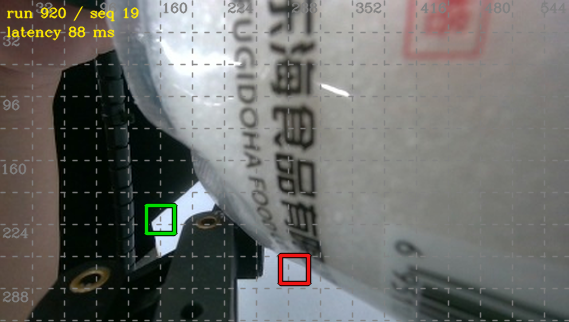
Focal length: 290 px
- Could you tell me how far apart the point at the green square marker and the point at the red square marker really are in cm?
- Best guess: 23.1 centimeters.
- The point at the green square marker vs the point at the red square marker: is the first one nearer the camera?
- No.
